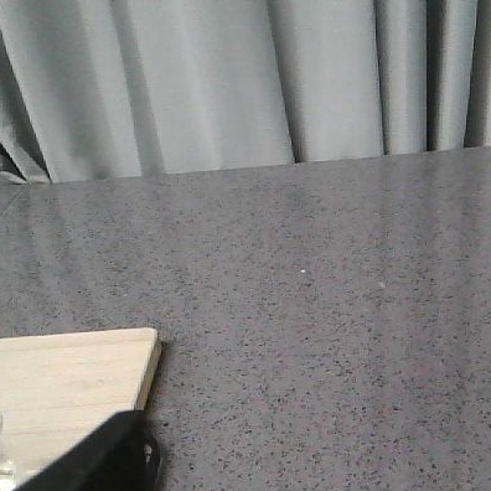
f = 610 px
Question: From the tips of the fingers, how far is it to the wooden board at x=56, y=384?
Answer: About 34.1 cm.

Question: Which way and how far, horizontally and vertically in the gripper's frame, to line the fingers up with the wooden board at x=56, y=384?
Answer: Left by 17.6 cm, down by 13.4 cm.

